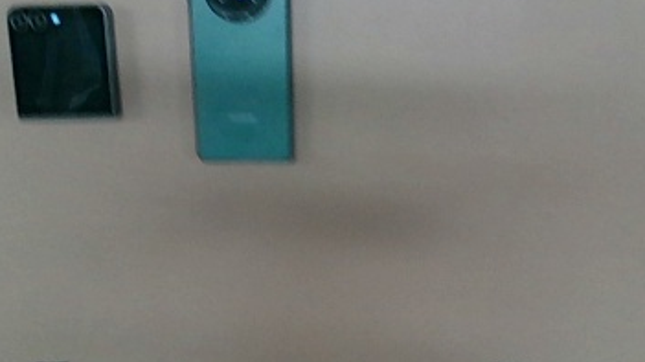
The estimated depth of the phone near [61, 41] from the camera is 50.7 cm.
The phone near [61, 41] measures 7.6 cm across.
